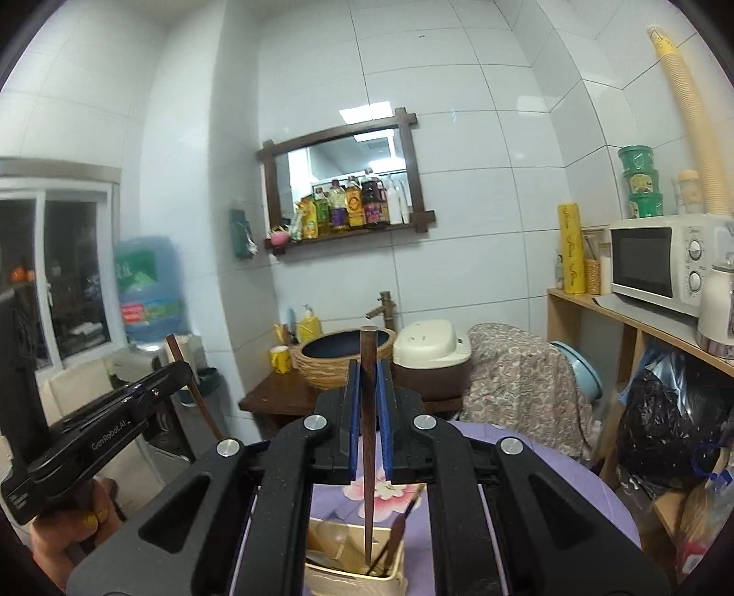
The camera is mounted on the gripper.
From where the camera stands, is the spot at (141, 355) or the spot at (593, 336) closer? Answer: The spot at (141, 355).
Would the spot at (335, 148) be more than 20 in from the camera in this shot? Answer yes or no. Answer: Yes.
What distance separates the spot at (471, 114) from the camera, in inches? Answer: 40.6 in.
